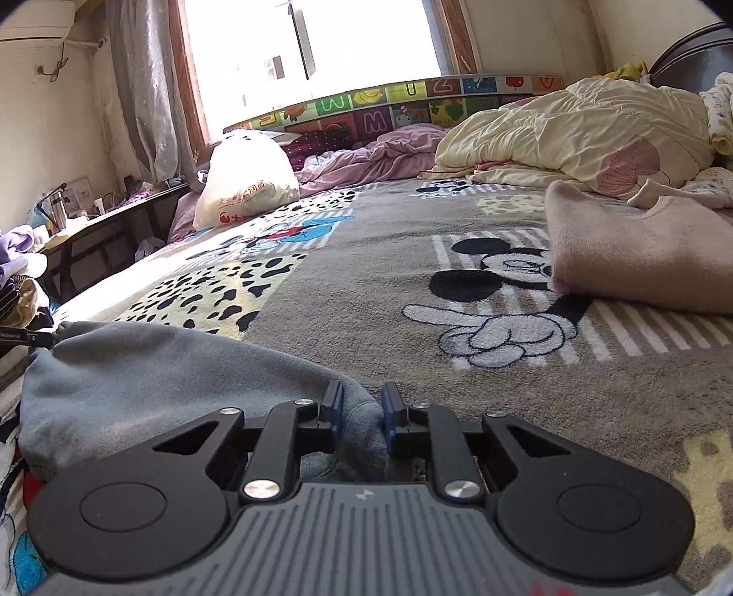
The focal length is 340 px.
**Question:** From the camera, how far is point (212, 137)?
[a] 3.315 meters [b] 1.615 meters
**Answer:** [b]

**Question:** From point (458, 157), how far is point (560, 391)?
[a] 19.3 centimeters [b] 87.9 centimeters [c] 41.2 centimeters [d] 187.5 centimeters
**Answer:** [b]

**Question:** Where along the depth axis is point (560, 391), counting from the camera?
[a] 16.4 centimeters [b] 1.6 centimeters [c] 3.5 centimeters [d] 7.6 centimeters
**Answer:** [a]

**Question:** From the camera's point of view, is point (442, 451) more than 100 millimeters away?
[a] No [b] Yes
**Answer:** [a]

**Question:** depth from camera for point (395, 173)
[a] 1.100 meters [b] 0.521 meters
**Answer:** [a]

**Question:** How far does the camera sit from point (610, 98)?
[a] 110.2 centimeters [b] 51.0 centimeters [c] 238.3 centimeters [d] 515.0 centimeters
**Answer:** [b]

